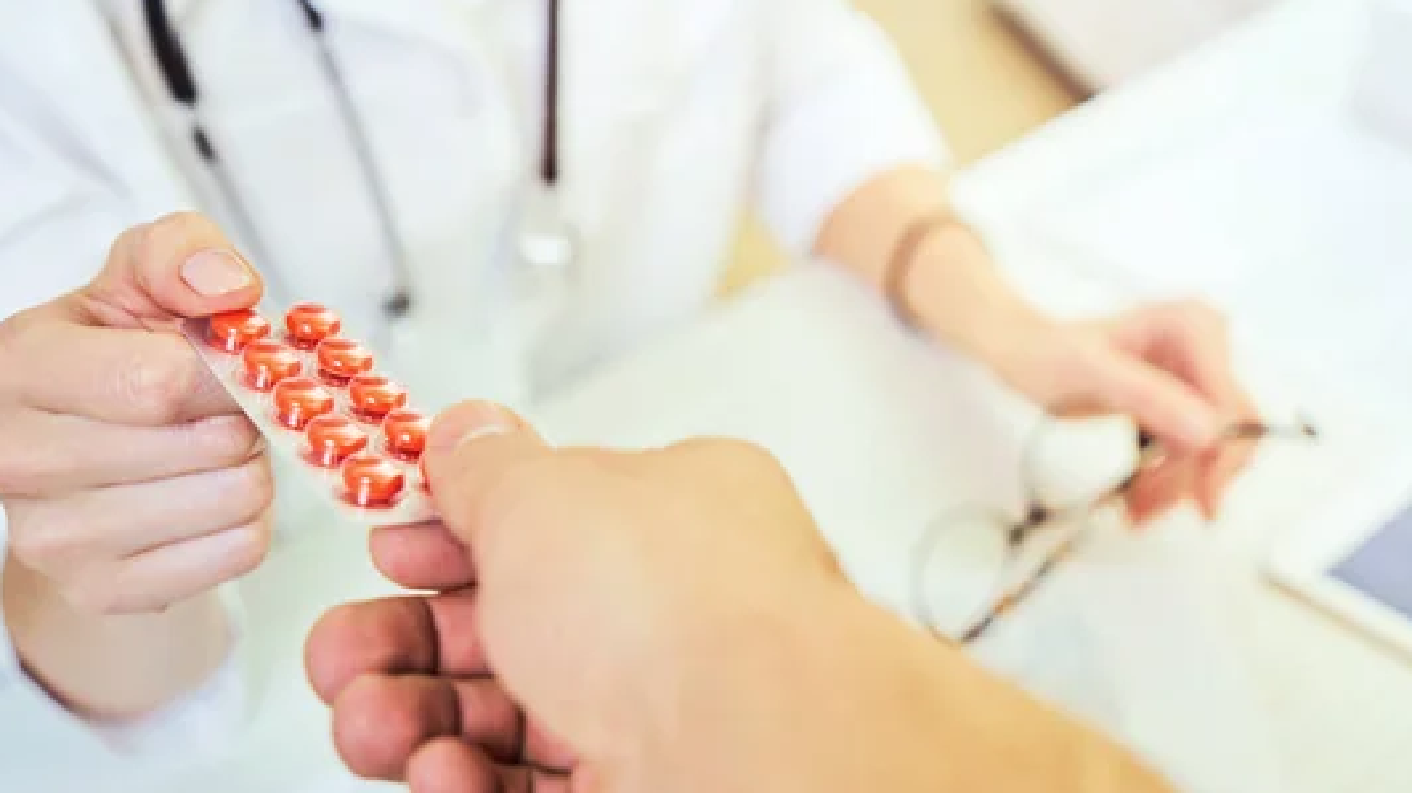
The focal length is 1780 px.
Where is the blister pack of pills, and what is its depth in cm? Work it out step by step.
Pixel: (325, 407)
Endpoints: (221, 314), (433, 515)
Size in the image = sqrt((433 - 221)**2 + (515 - 314)**2) = 292 px
Real size ~ 7.1 cm
Distance = focal length * real size / size in the image = 1780 * 7.1 / 292 = 43.3 cm
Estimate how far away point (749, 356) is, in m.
0.630
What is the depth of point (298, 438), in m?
0.423
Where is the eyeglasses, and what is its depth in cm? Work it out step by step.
Pixel: (1049, 523)
Endpoints: (917, 603), (1304, 423)
Size in the image = sqrt((1304 - 917)**2 + (603 - 423)**2) = 427 px
Real size ~ 13.8 cm
Distance = focal length * real size / size in the image = 1780 * 13.8 / 427 = 57.5 cm
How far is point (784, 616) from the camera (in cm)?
35.4
